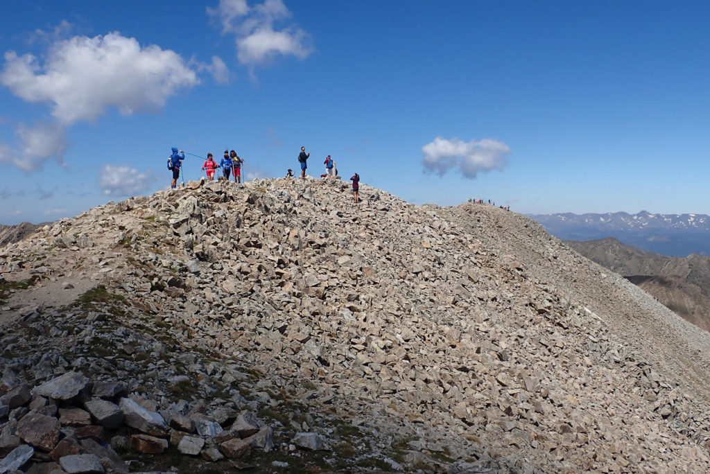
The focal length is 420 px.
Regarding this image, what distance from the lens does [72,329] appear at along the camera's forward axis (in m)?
10.6

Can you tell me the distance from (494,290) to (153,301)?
792 inches

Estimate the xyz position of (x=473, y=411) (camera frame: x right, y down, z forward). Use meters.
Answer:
(4.12, 6.08, 14.77)

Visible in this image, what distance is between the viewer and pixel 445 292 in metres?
23.5

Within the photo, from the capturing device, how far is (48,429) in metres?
6.91

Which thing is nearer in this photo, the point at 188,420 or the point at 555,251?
the point at 188,420

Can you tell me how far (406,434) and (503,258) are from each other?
22543mm

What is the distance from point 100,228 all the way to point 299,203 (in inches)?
456

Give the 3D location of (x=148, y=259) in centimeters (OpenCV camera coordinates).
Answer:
(-735, 80, 1504)

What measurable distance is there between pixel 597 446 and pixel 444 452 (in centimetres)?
836

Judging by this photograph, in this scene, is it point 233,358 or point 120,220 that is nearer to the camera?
point 233,358

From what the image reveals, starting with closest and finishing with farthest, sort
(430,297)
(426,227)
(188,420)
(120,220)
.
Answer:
(188,420)
(120,220)
(430,297)
(426,227)

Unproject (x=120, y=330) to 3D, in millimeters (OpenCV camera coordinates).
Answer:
(-6064, 2409, 10938)

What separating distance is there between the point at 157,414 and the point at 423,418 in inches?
310

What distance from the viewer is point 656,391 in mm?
24328

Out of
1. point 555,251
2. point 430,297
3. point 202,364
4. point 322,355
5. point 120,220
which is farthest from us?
point 555,251

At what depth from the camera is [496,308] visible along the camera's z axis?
2438 centimetres

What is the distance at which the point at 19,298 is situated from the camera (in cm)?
1219

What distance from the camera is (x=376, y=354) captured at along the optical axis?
1572 cm

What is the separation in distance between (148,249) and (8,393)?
8.57 m

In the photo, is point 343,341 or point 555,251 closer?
point 343,341

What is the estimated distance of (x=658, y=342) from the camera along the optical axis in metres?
37.3

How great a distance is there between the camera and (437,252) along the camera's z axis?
27.9 m
